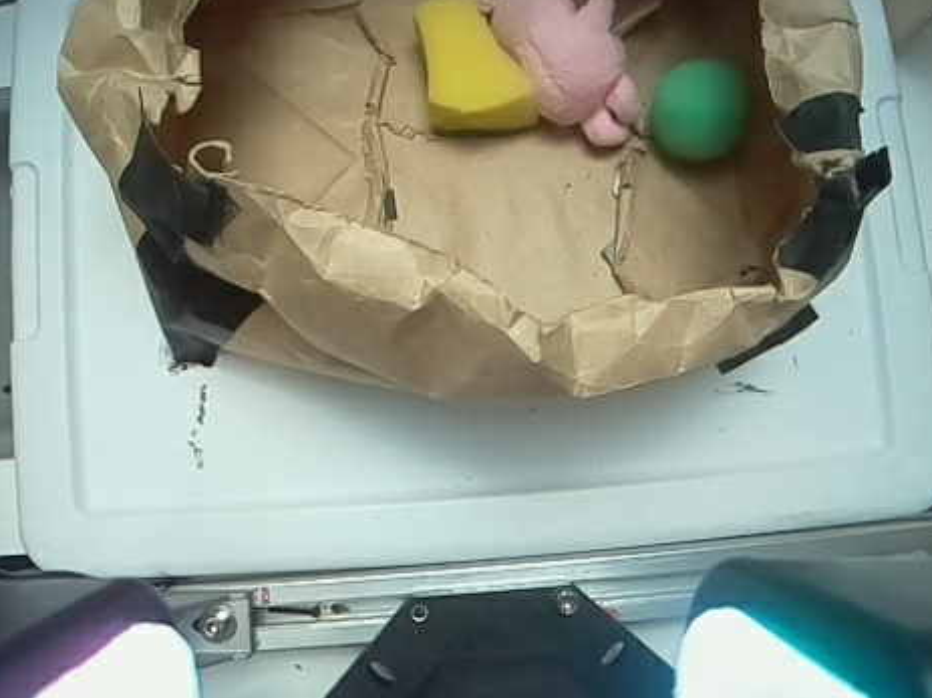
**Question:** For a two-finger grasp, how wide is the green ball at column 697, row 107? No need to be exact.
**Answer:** 38 mm wide.

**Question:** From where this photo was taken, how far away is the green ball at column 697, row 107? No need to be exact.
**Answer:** That's 261 mm.

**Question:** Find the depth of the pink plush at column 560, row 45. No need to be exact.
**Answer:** I'd say 261 mm.

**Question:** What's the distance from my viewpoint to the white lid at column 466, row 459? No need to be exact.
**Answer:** Somewhere near 282 mm.

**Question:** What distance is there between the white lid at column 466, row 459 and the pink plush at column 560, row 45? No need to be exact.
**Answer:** Roughly 173 mm in a straight line.

